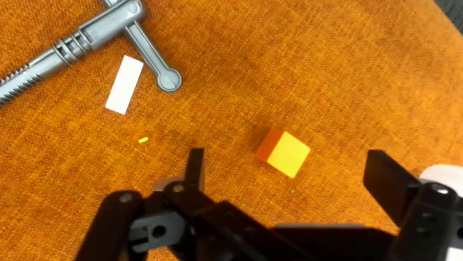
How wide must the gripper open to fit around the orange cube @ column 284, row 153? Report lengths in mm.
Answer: about 34 millimeters
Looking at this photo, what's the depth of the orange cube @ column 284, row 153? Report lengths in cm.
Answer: about 20 centimeters
